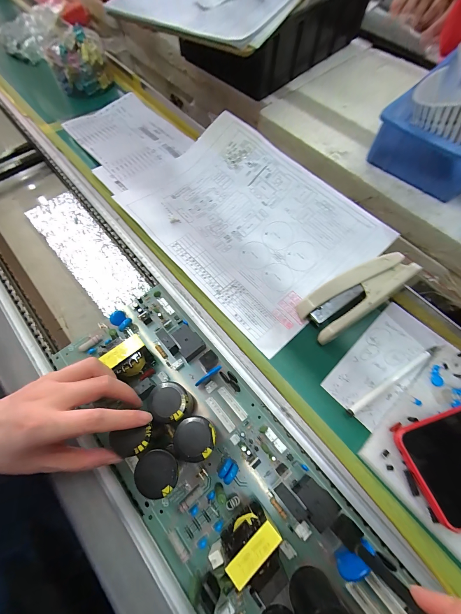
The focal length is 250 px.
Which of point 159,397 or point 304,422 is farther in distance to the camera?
point 304,422

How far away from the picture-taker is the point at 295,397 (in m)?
0.253

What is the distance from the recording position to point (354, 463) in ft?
0.754

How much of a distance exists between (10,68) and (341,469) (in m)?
1.006

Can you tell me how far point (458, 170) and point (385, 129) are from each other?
92 millimetres

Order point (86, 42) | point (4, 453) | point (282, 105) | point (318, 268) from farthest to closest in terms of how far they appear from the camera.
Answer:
point (86, 42) > point (282, 105) > point (318, 268) > point (4, 453)

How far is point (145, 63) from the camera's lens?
72.3 centimetres

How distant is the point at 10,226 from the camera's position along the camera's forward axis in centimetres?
49.4

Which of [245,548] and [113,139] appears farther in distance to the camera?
[113,139]

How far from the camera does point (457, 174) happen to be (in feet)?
0.964

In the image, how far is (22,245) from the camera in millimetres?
474

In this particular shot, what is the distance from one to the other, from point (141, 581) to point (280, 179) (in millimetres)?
438

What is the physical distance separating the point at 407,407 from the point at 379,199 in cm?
25.6

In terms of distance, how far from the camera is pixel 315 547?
0.702 ft

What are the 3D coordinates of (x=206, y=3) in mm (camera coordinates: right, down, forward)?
(-30, -378, 332)

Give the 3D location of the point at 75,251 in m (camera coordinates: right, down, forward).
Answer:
(-0.284, -0.100, 0.462)

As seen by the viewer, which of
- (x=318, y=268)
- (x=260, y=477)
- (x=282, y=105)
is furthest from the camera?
(x=282, y=105)

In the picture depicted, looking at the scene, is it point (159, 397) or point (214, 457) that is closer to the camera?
point (159, 397)

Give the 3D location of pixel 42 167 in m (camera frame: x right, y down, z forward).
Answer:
(-0.412, -0.305, 0.560)

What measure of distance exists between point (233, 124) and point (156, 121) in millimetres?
176

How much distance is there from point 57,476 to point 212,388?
15.5 centimetres

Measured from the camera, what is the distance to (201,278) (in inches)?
11.97

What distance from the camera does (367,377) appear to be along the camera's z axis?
269 millimetres
